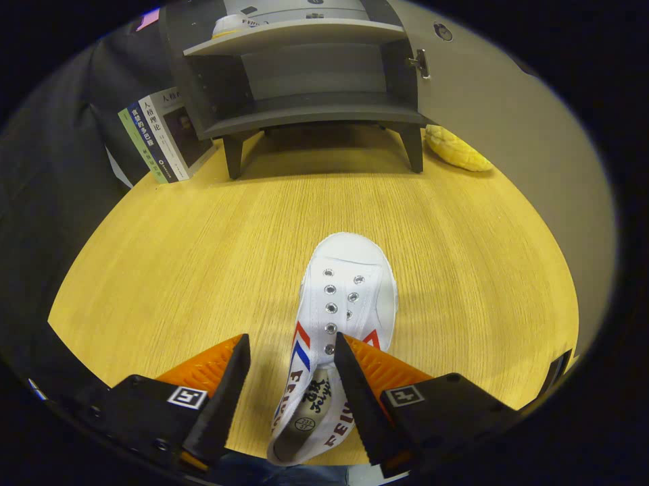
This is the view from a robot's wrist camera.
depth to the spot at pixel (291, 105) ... 33.1 cm.
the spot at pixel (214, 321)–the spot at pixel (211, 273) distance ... 7.1 cm.
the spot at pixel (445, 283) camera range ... 21.2 cm.
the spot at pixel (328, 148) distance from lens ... 41.2 cm.
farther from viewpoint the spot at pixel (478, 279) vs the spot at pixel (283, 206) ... The spot at pixel (283, 206).
